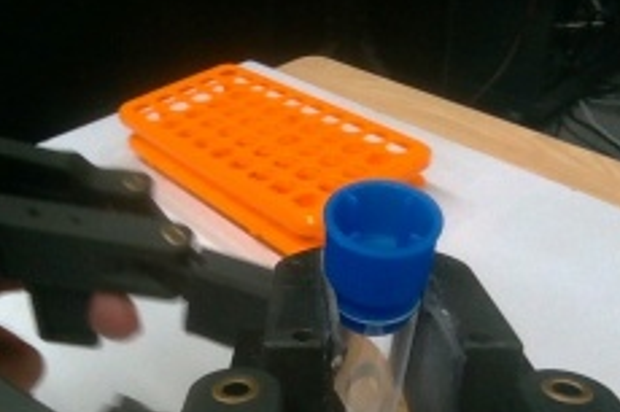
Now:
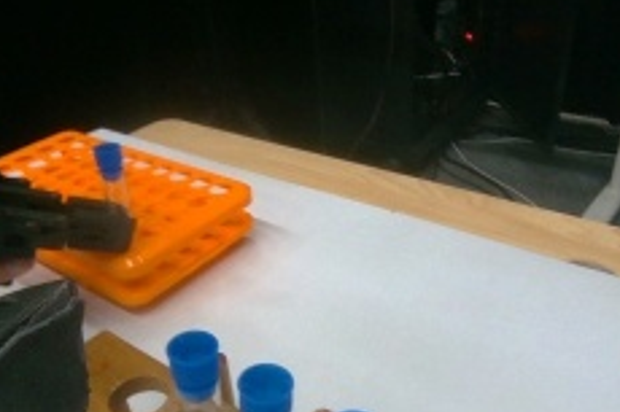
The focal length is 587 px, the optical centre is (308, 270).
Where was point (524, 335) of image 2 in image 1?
out of view
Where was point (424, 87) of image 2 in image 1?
[562, 36]
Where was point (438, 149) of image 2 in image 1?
[564, 106]
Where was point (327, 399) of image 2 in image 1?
hidden
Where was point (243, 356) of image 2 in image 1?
hidden
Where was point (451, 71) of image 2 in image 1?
[595, 20]
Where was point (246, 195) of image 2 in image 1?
[426, 157]
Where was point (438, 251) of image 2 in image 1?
out of view
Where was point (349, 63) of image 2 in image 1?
[486, 3]
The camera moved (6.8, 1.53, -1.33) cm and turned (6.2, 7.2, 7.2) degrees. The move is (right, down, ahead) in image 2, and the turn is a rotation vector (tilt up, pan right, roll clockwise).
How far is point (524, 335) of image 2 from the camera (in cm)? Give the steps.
In image 1: out of view, so can't triangulate
Depth by eye ≈ 35.4 cm
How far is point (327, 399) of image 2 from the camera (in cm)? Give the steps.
In image 1: hidden, so can't triangulate
Depth by eye ≈ 32.6 cm
